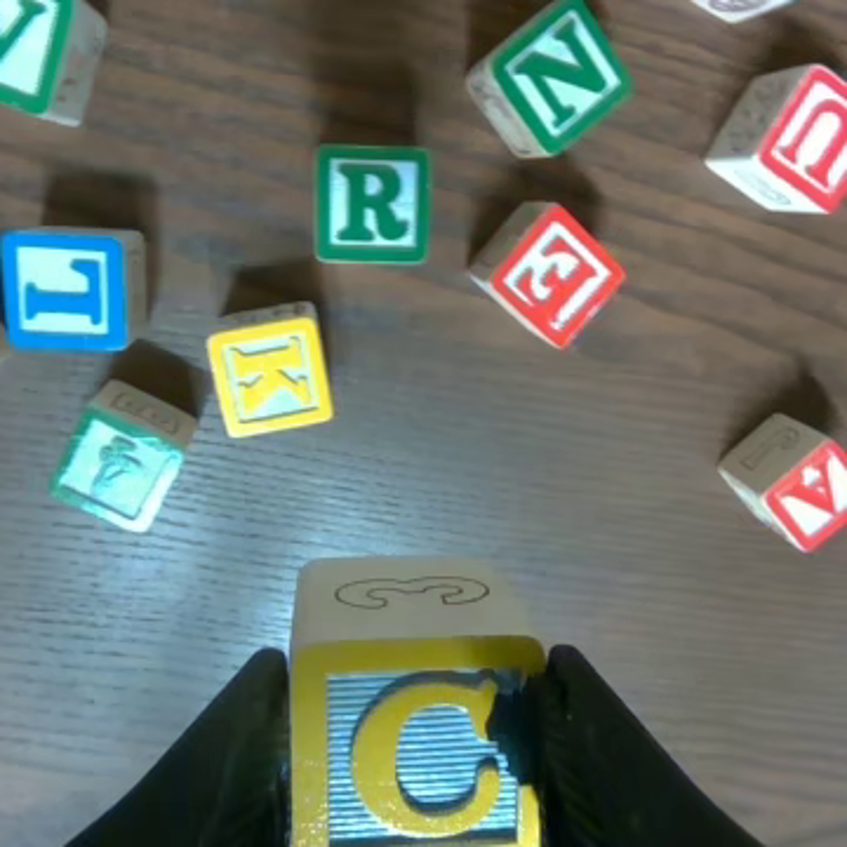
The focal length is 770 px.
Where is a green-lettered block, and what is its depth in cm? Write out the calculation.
Position in the image: (372, 177)
Endpoints: (374, 147), (374, 262)
Apparent size = 262 − 147 = 115 px
Physical size ≈ 2.9 cm
Distance from the camera = focal length × physical size / apparent size = 770 × 2.9 / 115 = 19.4 cm
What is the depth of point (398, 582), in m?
0.106
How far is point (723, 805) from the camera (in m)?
0.320
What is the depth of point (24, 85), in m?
0.183
